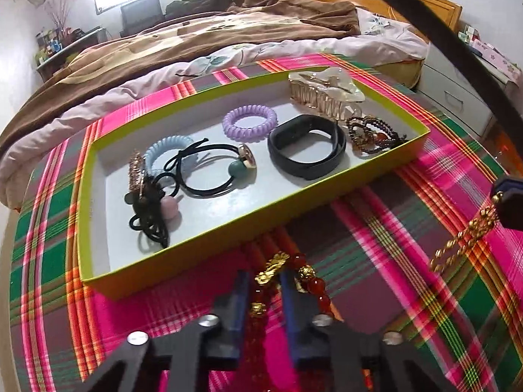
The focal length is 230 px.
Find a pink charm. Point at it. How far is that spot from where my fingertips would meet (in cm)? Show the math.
Where the fingertips would meet: pixel (266, 276), depth ≈ 13.1 cm
Pink charm: pixel (169, 208), depth ≈ 14.4 cm
Forward = object depth - fingertip depth = 14.4 - 13.1 = 1.3 cm
Right of the fingertips ≈ -6.4 cm
Down from the fingertips ≈ -4.0 cm
Distance = sqrt(forward^2 + right^2 + down^2) = sqrt(1.3^2 + (-6.4)^2 + (-4.0)^2) = 7.7 cm
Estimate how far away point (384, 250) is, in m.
0.14
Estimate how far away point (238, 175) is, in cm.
16.2
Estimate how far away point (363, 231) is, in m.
0.14
